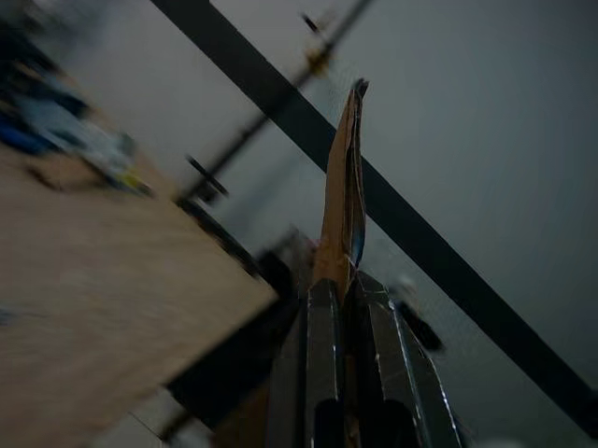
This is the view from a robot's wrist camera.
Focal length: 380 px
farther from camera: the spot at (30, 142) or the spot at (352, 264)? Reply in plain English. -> The spot at (30, 142), by depth.
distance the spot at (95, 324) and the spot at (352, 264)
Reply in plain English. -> Roughly 27.4 centimeters in a straight line.
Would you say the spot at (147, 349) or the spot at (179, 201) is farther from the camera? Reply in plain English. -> Farther: the spot at (179, 201)
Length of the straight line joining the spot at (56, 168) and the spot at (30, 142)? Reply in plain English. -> Somewhere around 3.9 centimeters.
